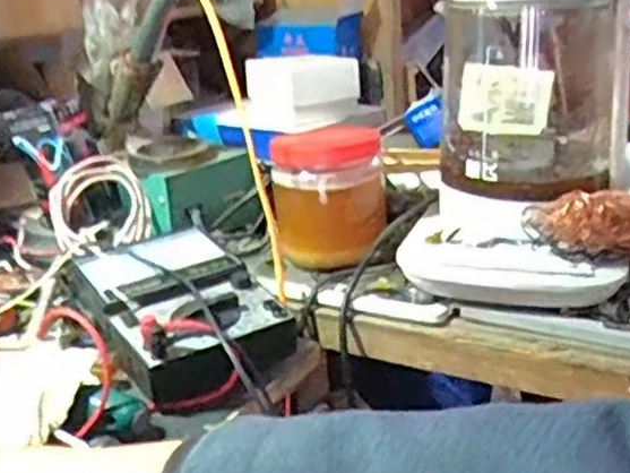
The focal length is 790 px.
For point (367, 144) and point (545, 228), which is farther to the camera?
point (367, 144)

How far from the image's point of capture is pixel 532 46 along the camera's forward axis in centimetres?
59.9

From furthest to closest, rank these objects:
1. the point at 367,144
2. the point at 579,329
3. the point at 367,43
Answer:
the point at 367,43, the point at 367,144, the point at 579,329

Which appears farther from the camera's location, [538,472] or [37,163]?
[37,163]

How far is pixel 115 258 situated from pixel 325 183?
0.171 meters

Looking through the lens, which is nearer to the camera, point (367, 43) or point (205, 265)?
point (205, 265)

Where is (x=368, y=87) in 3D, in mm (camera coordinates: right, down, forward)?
(76, -211, 1124)

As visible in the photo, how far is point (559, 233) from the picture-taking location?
548 mm

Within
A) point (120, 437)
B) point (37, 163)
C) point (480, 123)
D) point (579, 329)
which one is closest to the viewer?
point (120, 437)

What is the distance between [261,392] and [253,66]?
0.466 meters

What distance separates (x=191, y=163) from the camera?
74.1 centimetres

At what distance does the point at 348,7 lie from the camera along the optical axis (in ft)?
3.556

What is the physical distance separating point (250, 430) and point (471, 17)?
1.322 feet

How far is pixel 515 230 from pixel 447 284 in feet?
0.251

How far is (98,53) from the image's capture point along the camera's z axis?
0.811m

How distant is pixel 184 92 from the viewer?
88.0 centimetres

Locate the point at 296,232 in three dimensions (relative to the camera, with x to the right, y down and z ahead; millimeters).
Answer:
(-15, -3, 662)

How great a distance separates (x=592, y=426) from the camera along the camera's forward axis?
0.259 m

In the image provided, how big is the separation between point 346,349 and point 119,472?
0.322 metres

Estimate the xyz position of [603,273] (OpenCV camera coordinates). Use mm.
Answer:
(199, 25, 539)

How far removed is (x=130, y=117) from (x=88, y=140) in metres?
0.045

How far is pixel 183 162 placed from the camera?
740 mm

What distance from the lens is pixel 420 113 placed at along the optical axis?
0.816 metres
